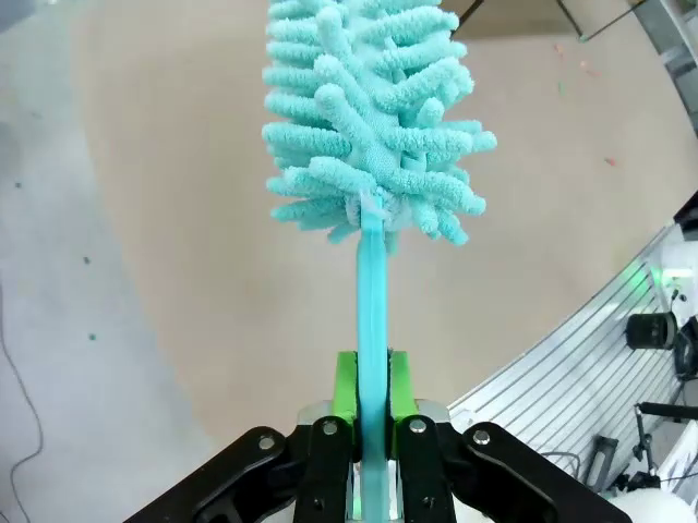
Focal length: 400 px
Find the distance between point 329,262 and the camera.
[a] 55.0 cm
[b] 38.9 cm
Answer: b
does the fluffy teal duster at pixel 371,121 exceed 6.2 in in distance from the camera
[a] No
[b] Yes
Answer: a
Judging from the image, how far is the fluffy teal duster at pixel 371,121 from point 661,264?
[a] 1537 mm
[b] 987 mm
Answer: b
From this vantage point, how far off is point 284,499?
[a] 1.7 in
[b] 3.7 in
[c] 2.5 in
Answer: b
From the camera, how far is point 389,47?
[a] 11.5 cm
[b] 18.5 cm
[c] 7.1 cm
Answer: a
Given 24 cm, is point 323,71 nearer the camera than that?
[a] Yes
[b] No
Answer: a
